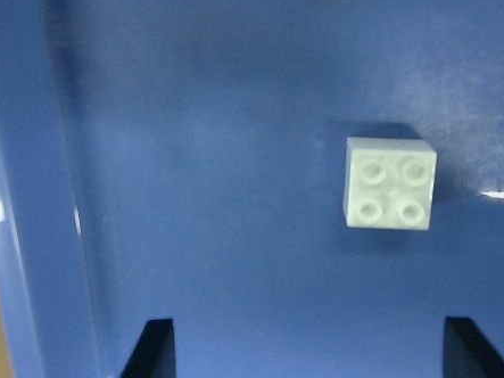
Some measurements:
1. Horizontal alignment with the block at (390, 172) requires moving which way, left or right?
right
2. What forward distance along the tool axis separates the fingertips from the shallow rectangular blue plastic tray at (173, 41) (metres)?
0.067 m
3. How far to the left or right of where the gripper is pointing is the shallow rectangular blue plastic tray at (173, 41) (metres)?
left: 0.053 m
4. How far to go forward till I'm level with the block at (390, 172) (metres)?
0.052 m
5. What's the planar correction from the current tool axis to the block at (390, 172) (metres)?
right: 0.034 m, up: 0.040 m
